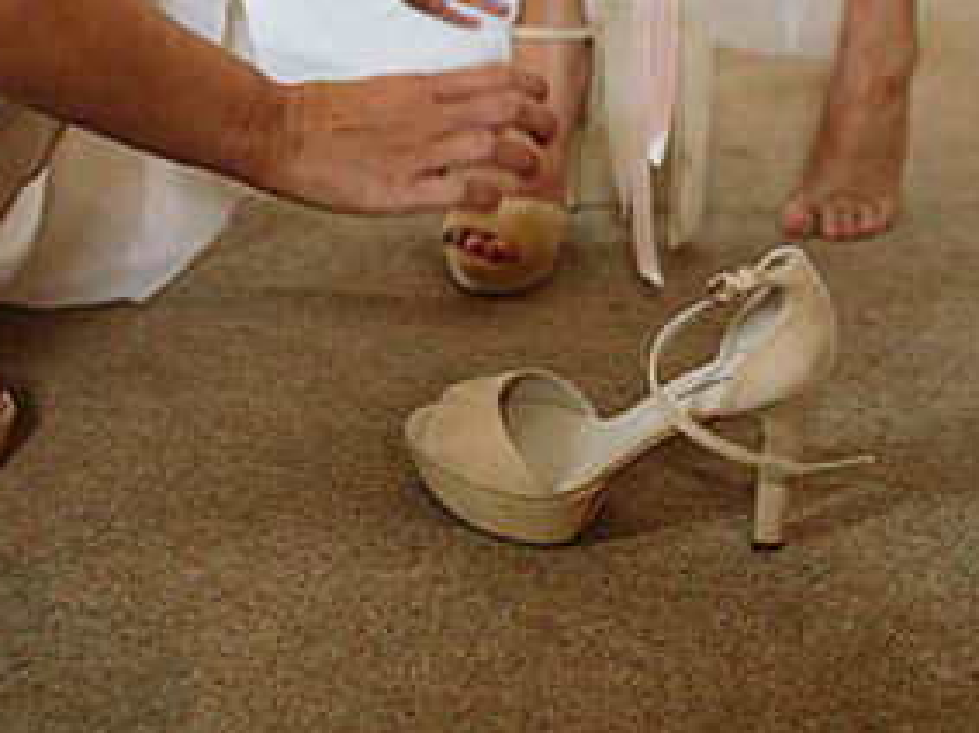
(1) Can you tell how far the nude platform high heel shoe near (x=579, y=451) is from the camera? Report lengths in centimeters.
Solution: 75.6 cm
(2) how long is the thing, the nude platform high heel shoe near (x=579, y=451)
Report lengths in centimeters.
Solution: 22.0 cm
